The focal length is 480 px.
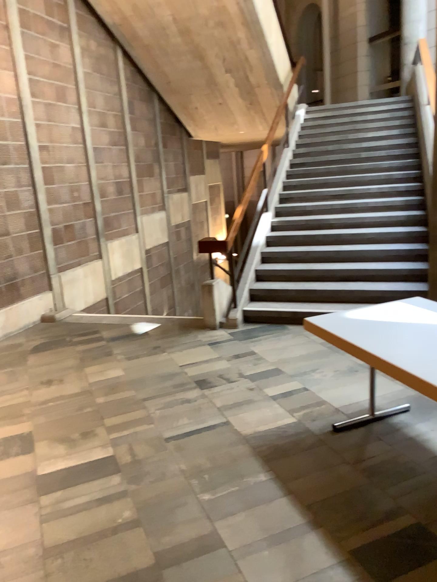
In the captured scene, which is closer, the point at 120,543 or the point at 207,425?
the point at 120,543

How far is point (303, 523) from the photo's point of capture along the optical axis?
2234 millimetres

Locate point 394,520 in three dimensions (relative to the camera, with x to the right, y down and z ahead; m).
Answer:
(0.81, 1.08, 2.20)

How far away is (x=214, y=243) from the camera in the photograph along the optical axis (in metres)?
4.98

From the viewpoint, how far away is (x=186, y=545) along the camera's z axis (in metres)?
2.16

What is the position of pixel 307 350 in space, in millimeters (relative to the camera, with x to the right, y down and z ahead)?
(797, 583, 4266)

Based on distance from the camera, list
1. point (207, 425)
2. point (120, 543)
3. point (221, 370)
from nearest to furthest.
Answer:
point (120, 543), point (207, 425), point (221, 370)

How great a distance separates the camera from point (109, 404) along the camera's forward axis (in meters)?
3.53

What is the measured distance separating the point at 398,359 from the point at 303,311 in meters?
2.71

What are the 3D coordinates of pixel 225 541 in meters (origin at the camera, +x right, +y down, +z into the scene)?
(0.04, 1.16, 2.17)

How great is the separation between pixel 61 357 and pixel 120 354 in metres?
0.56

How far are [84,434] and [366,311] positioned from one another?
6.45ft

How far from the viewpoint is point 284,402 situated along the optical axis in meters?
3.39

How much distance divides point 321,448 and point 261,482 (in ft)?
1.52

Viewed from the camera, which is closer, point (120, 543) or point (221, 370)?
point (120, 543)

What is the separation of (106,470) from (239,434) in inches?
32.4

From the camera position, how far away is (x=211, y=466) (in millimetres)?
2709

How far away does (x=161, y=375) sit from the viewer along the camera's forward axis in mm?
3988

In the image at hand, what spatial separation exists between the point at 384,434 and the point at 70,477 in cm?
185

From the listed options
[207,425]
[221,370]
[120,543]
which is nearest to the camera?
[120,543]

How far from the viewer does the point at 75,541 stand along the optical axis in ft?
7.31

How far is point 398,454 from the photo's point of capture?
2686 mm
